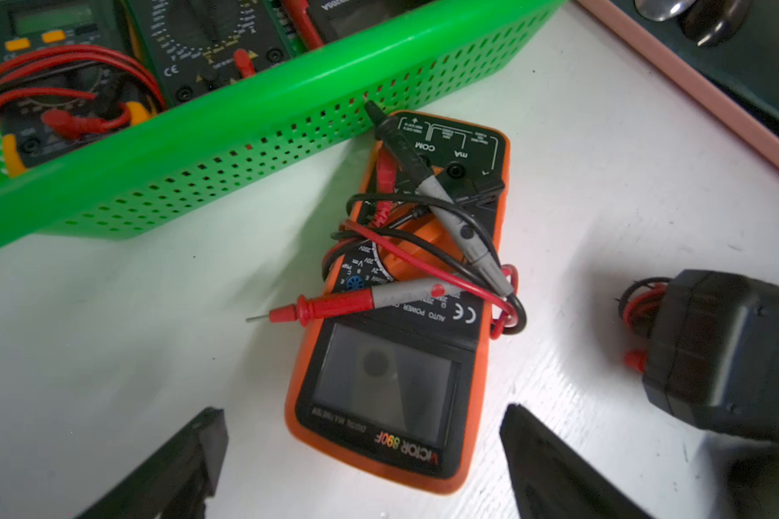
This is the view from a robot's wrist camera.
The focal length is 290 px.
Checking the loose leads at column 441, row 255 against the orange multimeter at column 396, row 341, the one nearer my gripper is the orange multimeter.
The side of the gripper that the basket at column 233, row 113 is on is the left.
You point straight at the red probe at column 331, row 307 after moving 0.014 m to the left and 0.012 m up.
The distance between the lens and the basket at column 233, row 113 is 0.093 m.
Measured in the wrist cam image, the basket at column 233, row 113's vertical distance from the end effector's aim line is 0.083 m up.
